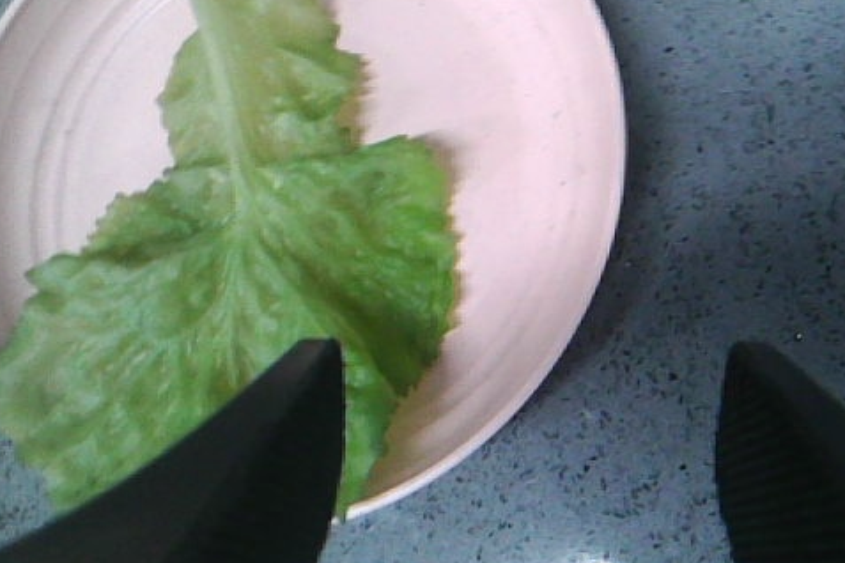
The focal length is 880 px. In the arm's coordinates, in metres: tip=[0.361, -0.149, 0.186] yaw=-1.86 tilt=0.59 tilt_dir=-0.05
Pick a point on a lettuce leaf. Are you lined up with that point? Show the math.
Lettuce leaf: pixel (280, 232)
Going straight down, the gripper lands at: (601, 385)
Error right in the image ≈ -0.088 m
Error up in the image ≈ 0.041 m
Image right, in the arm's axes = (cos(yaw), sin(yaw)) = (cos(-1.86), sin(-1.86)) = (-0.285, -0.958)
Image up, in the arm's axes = (-sin(yaw), cos(yaw)) = (0.958, -0.285)
Move = error right × image right + error up × image up = -0.088 × (-0.285, -0.958) + 0.041 × (0.958, -0.285) = (0.064, 0.073) m
Goal = tip + move = (0.361, -0.149) + (0.064, 0.073) = (0.425, -0.076) m
Distance to move = √(0.064² + 0.073²) = 0.097 m
Lined up (within 0.02 m)? 0.097 ≥ 0.02, so no
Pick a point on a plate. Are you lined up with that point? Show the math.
Plate: pixel (470, 15)
Going straight down, the gripper lands at: (601, 385)
Error right in the image ≈ -0.040 m
Error up in the image ≈ 0.109 m
Image right, in the arm's axes = (cos(yaw), sin(yaw)) = (cos(-1.86), sin(-1.86)) = (-0.285, -0.958)
Image up, in the arm's axes = (-sin(yaw), cos(yaw)) = (0.958, -0.285)
Move = error right × image right + error up × image up = -0.040 × (-0.285, -0.958) + 0.109 × (0.958, -0.285) = (0.116, 0.007) m
Goal = tip + move = (0.361, -0.149) + (0.116, 0.007) = (0.477, -0.142) m
Distance to move = √(0.116² + 0.007²) = 0.116 m
Lined up (within 0.02 m)? 0.116 ≥ 0.02, so no
